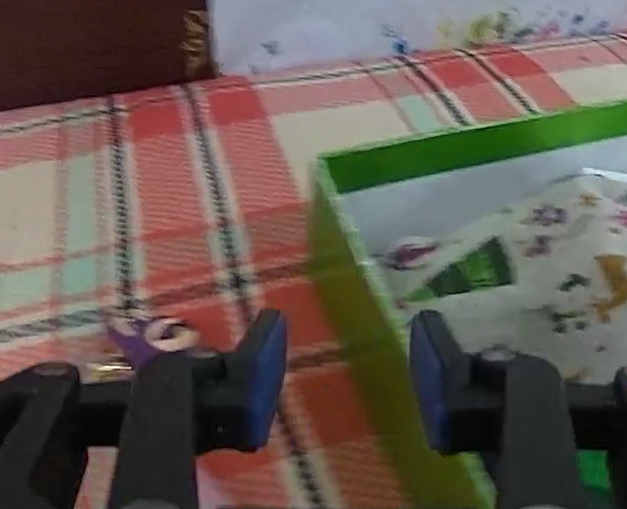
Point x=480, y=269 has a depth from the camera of 25.5 cm.
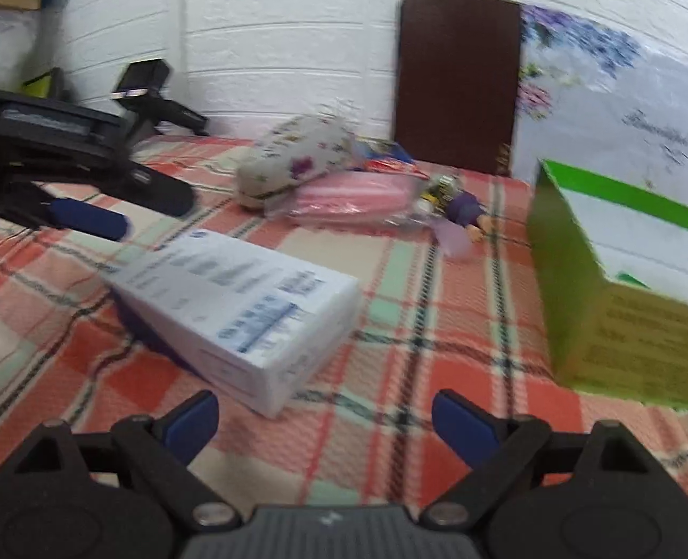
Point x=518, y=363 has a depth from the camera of 19.2 cm.
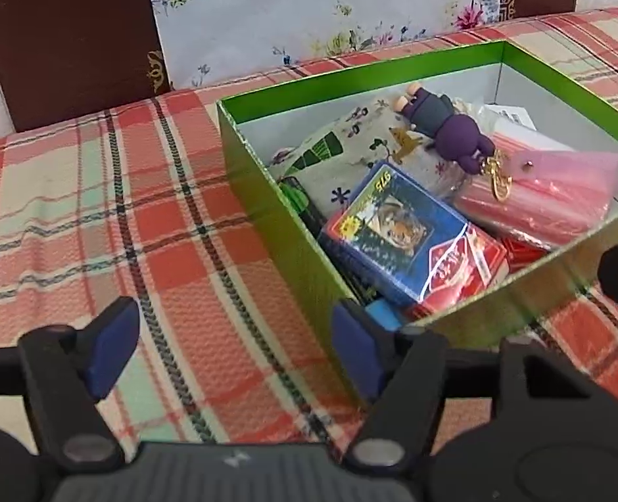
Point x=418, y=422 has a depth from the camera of 7.2 cm.
